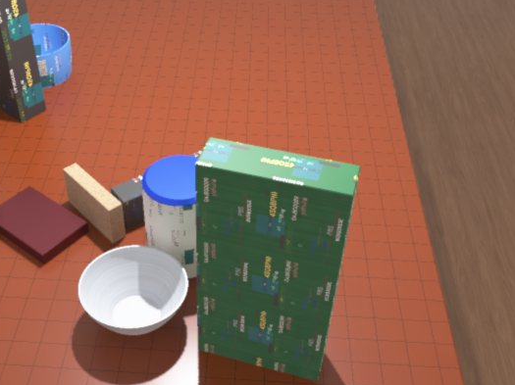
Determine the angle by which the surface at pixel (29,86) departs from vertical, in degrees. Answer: about 0 deg
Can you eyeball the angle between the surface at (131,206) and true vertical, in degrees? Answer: about 0 deg
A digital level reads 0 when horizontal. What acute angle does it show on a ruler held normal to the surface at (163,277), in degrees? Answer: about 32 deg
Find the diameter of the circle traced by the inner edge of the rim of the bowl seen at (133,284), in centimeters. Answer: about 9.8 cm
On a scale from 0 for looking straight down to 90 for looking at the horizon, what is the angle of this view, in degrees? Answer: about 49 deg
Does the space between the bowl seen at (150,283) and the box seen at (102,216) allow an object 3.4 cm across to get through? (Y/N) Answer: Y
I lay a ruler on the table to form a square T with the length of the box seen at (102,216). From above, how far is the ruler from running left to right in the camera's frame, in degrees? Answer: about 46 deg
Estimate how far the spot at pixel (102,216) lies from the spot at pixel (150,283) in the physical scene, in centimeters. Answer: about 10.0 cm
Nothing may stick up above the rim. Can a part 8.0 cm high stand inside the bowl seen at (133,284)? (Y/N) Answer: N
